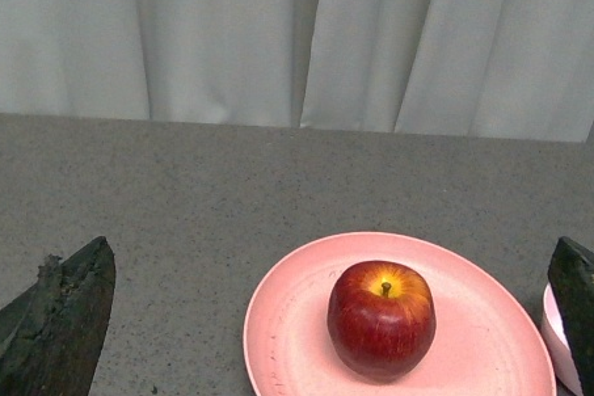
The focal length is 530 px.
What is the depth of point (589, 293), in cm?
8.6
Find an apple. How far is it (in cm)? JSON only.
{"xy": [379, 317], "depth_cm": 35.0}
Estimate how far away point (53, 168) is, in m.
0.599
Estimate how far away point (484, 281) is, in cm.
44.7
